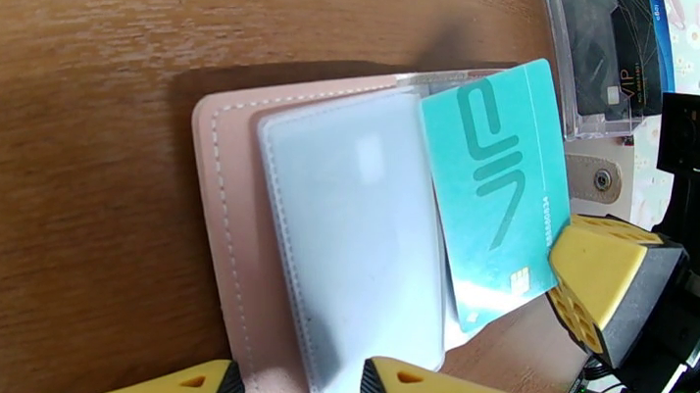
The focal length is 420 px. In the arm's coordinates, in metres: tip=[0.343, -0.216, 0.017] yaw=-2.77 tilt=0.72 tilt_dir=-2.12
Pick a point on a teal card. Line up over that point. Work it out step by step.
Teal card: pixel (493, 127)
Going straight down, the gripper lands at: (312, 364)
Offset right in the image ≈ 0.057 m
Offset up in the image ≈ 0.057 m
Image right, in the arm's axes = (cos(yaw), sin(yaw)) = (cos(-2.77), sin(-2.77)) = (-0.932, -0.363)
Image up, in the arm's axes = (-sin(yaw), cos(yaw)) = (0.363, -0.932)
Move = offset right × image right + offset up × image up = 0.057 × (-0.932, -0.363) + 0.057 × (0.363, -0.932) = (-0.032, -0.074) m
Goal = tip + move = (0.343, -0.216) + (-0.032, -0.074) = (0.311, -0.290) m
Distance to move = √((-0.032)² + (-0.074)²) = 0.081 m
Lined up to begin with (within 0.02 m)? 0.081 ≥ 0.02, so no
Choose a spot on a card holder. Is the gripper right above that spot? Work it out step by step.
Card holder: pixel (352, 198)
Going straight down, the gripper lands at: (312, 364)
Offset right in the image ≈ 0.010 m
Offset up in the image ≈ 0.040 m
Image right, in the arm's axes = (cos(yaw), sin(yaw)) = (cos(-2.77), sin(-2.77)) = (-0.932, -0.363)
Image up, in the arm's axes = (-sin(yaw), cos(yaw)) = (0.363, -0.932)
Move = offset right × image right + offset up × image up = 0.010 × (-0.932, -0.363) + 0.040 × (0.363, -0.932) = (0.005, -0.041) m
Goal = tip + move = (0.343, -0.216) + (0.005, -0.041) = (0.348, -0.257) m
Distance to move = √(0.005² + (-0.041)²) = 0.041 m
Lined up (within 0.02 m)? 0.041 ≥ 0.02, so no
